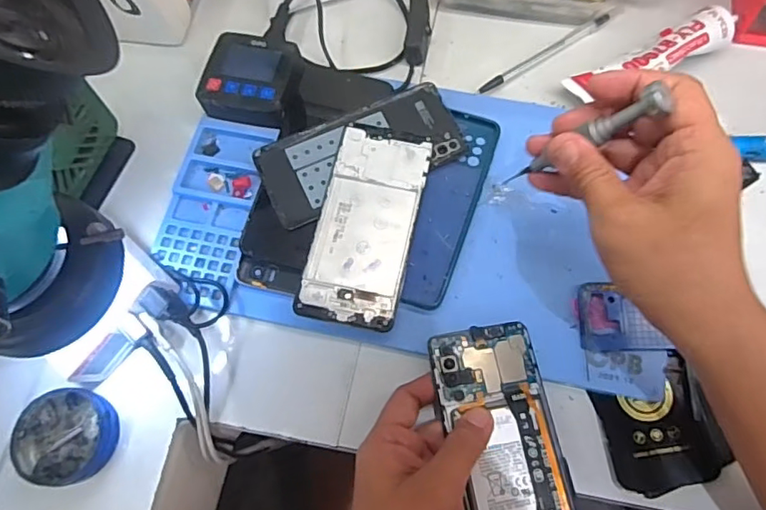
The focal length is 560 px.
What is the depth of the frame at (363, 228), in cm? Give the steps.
Edges: (386, 138), (344, 324)
Physical size across the view ≈ 13.9 cm
Size in pixels = √((386 − 344)² + (324 − 138)²) = 191 px
Depth = focal length × physical size ÷ size in pixels = 560 × 13.9 ÷ 191 = 40.8 cm
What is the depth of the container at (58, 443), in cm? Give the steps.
Edges: (10, 437), (120, 437)
Physical size across the view ≈ 7.6 cm
Size in pixels = 120 − 10 = 110 px
Depth = focal length × physical size ÷ size in pixels = 560 × 7.6 ÷ 110 = 38.7 cm
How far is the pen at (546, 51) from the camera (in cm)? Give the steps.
Edges: (478, 93), (610, 14)
Physical size across the view ≈ 13.0 cm
Size in pixels = √((610 − 478)² + (93 − 14)²) = 154 px
Depth = focal length × physical size ÷ size in pixels = 560 × 13.0 ÷ 154 = 47.3 cm
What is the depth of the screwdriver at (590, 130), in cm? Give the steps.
Edges: (506, 180), (671, 96)
Physical size across the view ≈ 10.5 cm
Size in pixels = √((671 − 506)² + (180 − 96)²) = 185 px
Depth = focal length × physical size ÷ size in pixels = 560 × 10.5 ÷ 185 = 31.8 cm
